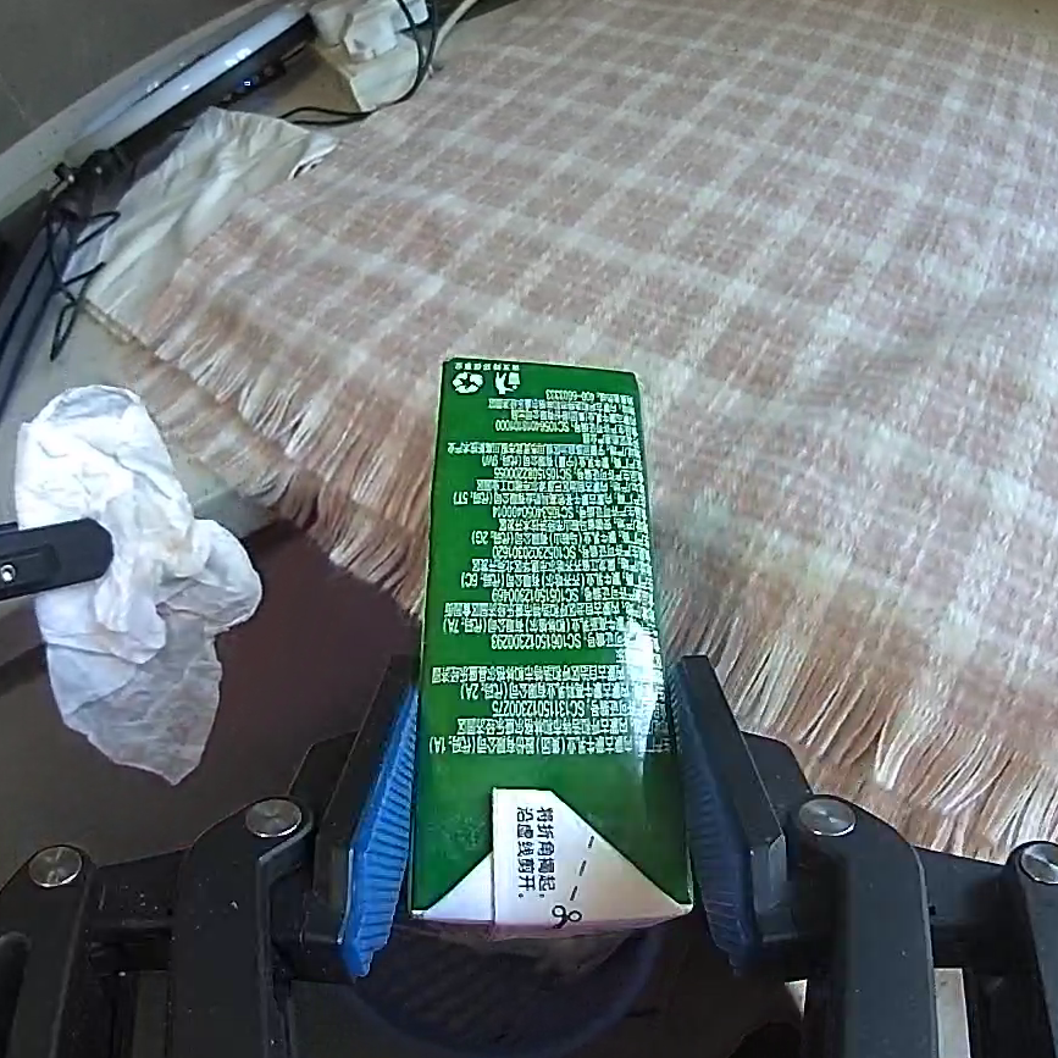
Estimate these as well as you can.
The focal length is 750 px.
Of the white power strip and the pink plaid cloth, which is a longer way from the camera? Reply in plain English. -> The white power strip sits farther back.
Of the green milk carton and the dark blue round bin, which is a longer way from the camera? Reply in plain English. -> The dark blue round bin sits farther back.
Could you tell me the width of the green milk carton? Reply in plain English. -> Around 3.8 cm, I'd say.
